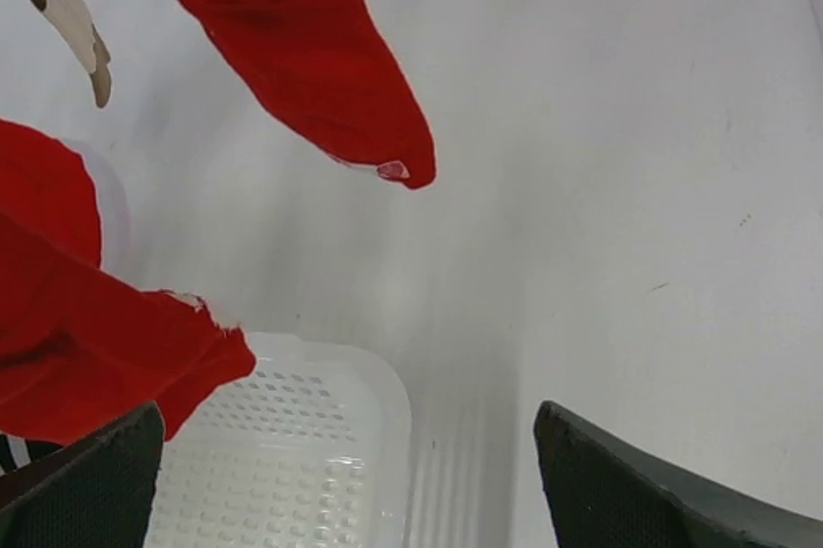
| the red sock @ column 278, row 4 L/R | Left |
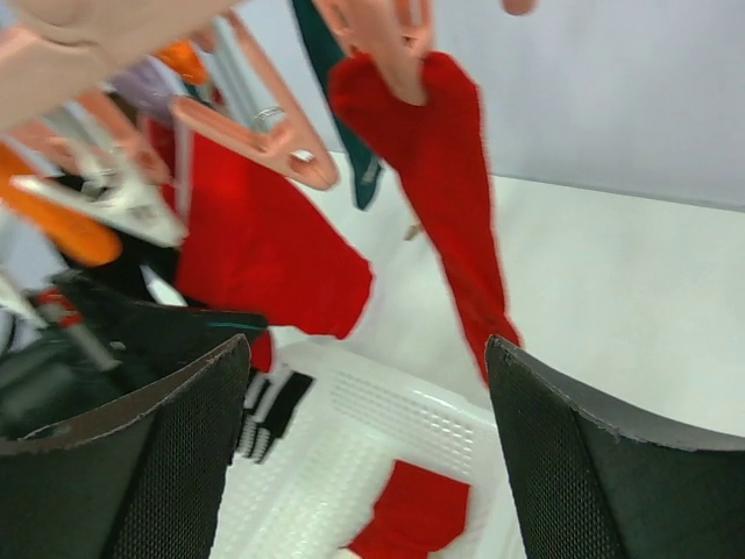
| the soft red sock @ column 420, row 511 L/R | Right |
